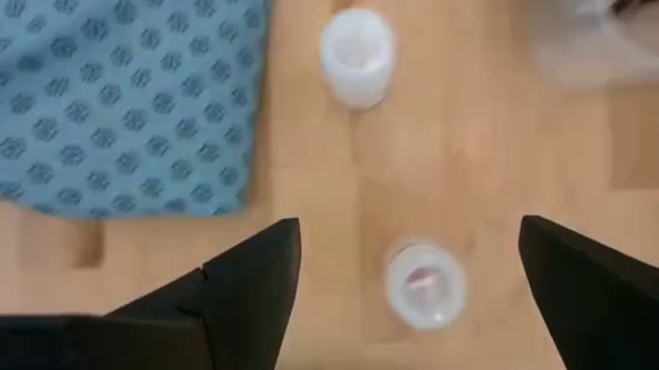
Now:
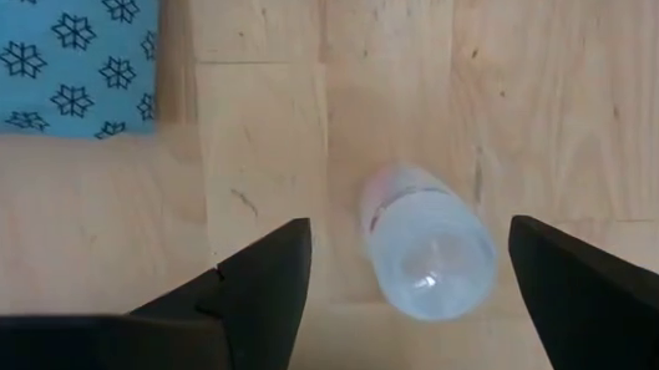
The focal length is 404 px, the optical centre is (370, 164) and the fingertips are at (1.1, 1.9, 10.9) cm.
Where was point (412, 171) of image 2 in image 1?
[421, 237]
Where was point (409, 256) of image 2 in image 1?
[411, 285]
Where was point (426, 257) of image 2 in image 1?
[424, 285]
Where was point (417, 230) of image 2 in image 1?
[418, 268]
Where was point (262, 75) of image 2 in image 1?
[314, 174]
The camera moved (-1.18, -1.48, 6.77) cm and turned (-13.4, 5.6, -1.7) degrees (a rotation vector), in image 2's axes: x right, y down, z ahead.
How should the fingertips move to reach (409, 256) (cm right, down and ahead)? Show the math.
In image 1: (411, 285)
Lens distortion: small
Without the rotation = (411, 285) rotated by (13.4, -5.6, 1.7) degrees = (368, 187)
Shift in y = 187 - 256 = -69 px
Pixels from centre = 187 - 164 = 23 px
Depth = (focal length · move down - pixels from centre · move ahead) / shift = (404 · (-1.48) - 23 · 6.77) / (-69) = (-597.92 - 155.71) / (-69) = -753.63 / (-69) = 10.9 cm
Right of the camera = (x - centre x) · depth / focal length = (409 - 370) · 10.9 / 404 = 1.1 cm
Down from the camera = (y - centre y) · depth / focal length = (256 - 164) · 10.9 / 404 = 2.5 cm
Offset = (right, down, depth) - fingertips = (1.1, 2.5, 10.9) - (1.1, 1.9, 10.9) = (0.0, 0.6, 0.0) cm
Between the fingers? yes
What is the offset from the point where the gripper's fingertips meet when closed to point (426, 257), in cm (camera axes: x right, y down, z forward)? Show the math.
In image 1: (424, 285)
Lens distortion: small
Without the rotation = (424, 285) rotated by (13.4, -5.6, 1.7) degrees = (381, 187)
Shift in y = 187 - 257 = -70 px
Pixels from centre = 187 - 164 = 23 px
Depth = (focal length · move down - pixels from centre · move ahead) / shift = (404 · (-1.48) - 23 · 6.77) / (-70) = (-597.92 - 155.71) / (-70) = -753.63 / (-70) = 10.8 cm
Right of the camera = (x - centre x) · depth / focal length = (426 - 370) · 10.8 / 404 = 1.5 cm
Down from the camera = (y - centre y) · depth / focal length = (257 - 164) · 10.8 / 404 = 2.5 cm
Offset = (right, down, depth) - fingertips = (1.5, 2.5, 10.8) - (1.1, 1.9, 10.9) = (0.4, 0.6, -0.1) cm
Between the fingers? yes
